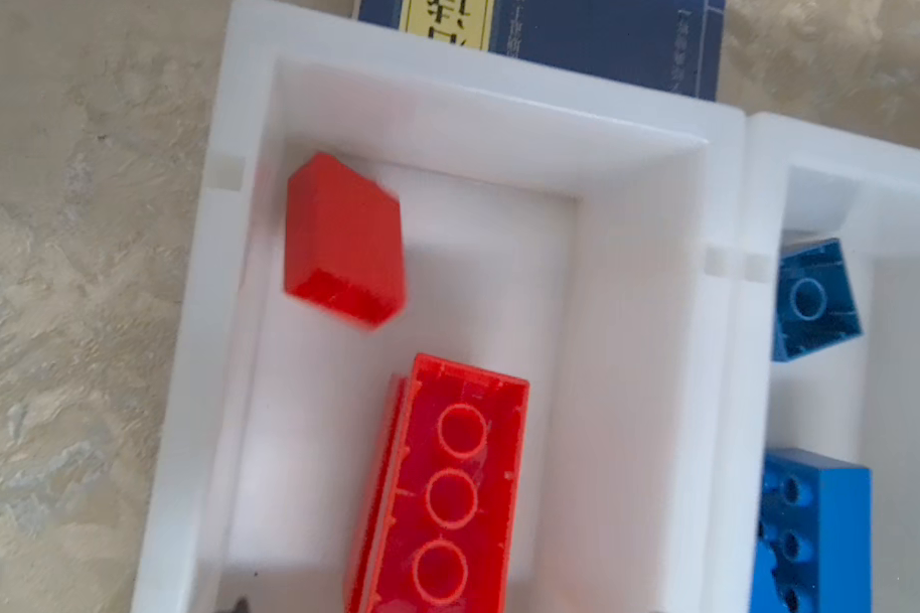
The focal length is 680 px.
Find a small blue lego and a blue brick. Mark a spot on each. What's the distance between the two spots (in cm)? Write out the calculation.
Small blue lego: at (818, 323), depth: about 22.9 cm
Blue brick: at (772, 612), depth: about 20.4 cm
Offset across the image: about 8.4 cm
Depth offset = 22.9 - 20.4 = 2.5 cm
Straight-line distance = sqrt(offset across the image^2 + depth offset^2) = sqrt(8.4^2 + 2.5^2) = 8.8 cm
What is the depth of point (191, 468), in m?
0.134
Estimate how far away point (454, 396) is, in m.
0.178
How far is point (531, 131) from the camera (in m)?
0.169
